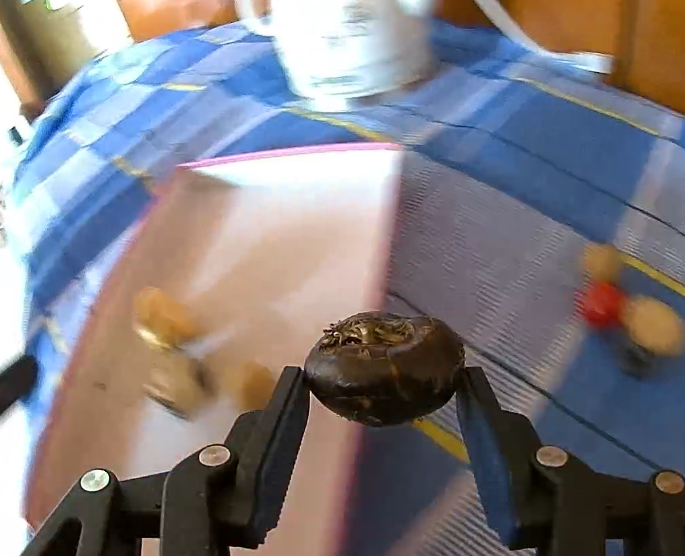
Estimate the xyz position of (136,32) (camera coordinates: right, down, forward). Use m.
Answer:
(-0.743, -0.839, 1.134)

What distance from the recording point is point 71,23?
2.844 meters

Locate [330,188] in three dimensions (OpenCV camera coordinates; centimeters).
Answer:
(-0.9, -6.6, 30.0)

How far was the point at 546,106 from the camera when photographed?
315 mm

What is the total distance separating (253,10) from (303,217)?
0.940ft

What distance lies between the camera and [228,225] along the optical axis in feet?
1.000

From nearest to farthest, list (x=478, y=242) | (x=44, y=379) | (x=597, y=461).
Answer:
(x=597, y=461) → (x=478, y=242) → (x=44, y=379)

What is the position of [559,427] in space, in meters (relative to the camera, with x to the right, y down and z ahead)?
(0.102, 0.073, 0.170)

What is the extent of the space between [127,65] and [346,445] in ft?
2.951

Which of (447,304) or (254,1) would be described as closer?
(447,304)

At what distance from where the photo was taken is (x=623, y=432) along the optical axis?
0.158 metres

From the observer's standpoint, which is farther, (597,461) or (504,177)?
(504,177)

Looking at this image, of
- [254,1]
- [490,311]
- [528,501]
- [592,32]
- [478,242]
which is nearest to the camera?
[528,501]

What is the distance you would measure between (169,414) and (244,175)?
19.3 centimetres

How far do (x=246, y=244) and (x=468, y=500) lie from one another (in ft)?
0.704

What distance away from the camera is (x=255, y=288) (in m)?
0.259

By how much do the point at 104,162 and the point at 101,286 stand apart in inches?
11.78

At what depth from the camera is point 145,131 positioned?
1.444 ft

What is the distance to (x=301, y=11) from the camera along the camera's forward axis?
1.031 feet

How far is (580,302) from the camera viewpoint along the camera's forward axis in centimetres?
20.5

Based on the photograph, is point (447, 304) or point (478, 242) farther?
point (478, 242)

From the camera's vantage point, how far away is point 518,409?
0.593 feet

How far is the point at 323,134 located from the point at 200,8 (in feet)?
2.441
